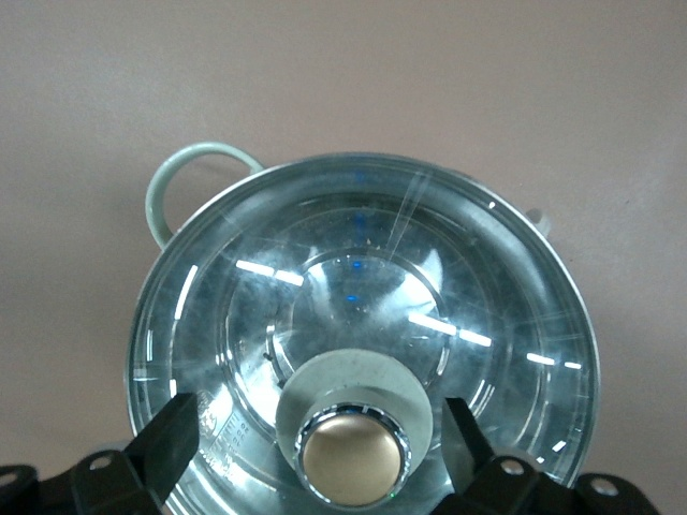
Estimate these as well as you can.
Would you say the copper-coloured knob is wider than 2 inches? No.
